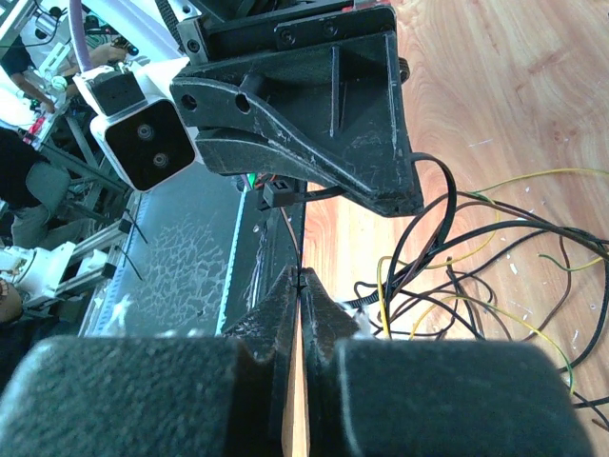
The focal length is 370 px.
does the surface at column 274, row 244 sit closer to the lens than the surface at column 115, row 78 does
no
i need the depth for the surface at column 571, row 336
Use a full sentence.
The distance from the camera to the surface at column 571, row 336 is 24.2 cm.
If you measured from the camera, would the surface at column 587, row 134 or the surface at column 442, row 74 be closer? Use a full sentence.
Between the surface at column 587, row 134 and the surface at column 442, row 74, the one more in the foreground is the surface at column 587, row 134.
camera to the surface at column 337, row 192 distance pls
Use a full sentence.
The camera is separated from the surface at column 337, row 192 by 12.9 cm.
